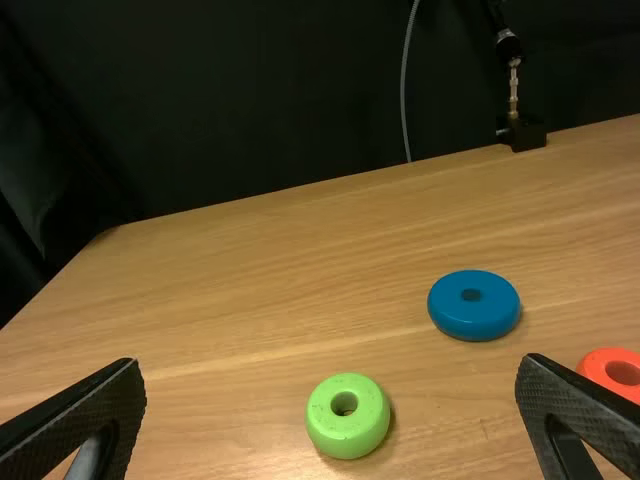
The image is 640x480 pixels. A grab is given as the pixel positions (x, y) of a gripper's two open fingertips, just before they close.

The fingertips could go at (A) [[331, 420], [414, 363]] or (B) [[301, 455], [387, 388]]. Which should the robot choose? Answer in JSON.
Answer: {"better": "B", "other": "finger_hits_object"}

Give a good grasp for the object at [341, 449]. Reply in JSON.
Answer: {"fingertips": [[292, 440], [406, 404]]}

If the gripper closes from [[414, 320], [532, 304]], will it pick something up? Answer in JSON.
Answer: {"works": true}

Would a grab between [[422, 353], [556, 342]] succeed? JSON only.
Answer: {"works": false, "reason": "slips"}

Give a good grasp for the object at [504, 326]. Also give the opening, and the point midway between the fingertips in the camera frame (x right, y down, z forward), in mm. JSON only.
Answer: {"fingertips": [[414, 309], [535, 311]], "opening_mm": 88, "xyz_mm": [115, 56, 300]}

